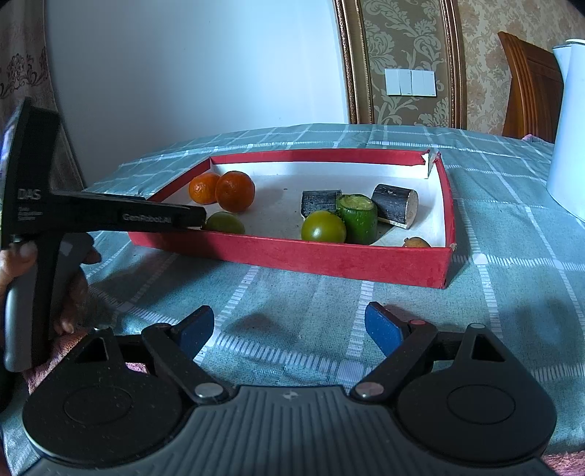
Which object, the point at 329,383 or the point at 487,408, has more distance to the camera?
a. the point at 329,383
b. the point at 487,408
a.
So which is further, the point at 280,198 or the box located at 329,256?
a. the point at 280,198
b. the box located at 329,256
a.
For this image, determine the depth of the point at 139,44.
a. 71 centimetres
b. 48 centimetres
a.
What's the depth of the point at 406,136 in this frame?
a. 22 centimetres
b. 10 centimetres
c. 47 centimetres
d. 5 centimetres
c.
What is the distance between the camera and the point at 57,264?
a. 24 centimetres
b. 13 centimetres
b.
